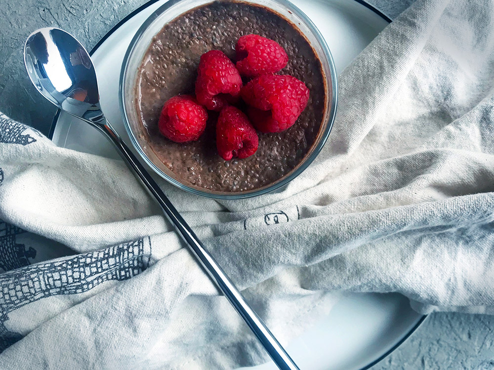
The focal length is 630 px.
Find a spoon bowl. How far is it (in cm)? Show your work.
Location: (62, 72)
Opposite edges: (35, 31), (94, 116)
Apparent size = sqrt((94 - 35)^2 + (116 - 31)^2) = 103 px
Actual size: about 4.4 cm
Depth = focal length * actual size / apparent size = 630 * 4.4 / 103 = 26.9 cm
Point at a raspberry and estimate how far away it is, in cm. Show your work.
Location: (274, 101)
Opposite edges: (248, 108), (308, 92)
Apparent size = sqrt((308 - 248)^2 + (108 - 92)^2) = 62 px
Actual size: about 2.4 cm
Depth = focal length * actual size / apparent size = 630 * 2.4 / 62 = 24.4 cm
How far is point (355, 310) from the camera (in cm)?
27.0
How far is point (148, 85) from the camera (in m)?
0.259
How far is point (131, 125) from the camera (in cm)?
25.7
